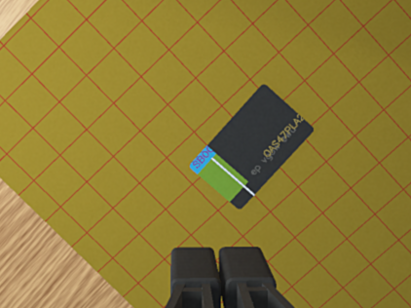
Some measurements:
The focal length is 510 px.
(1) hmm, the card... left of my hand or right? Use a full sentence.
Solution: Relative to the end effector, the card falls on the right.
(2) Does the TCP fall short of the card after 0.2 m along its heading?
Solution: Yep
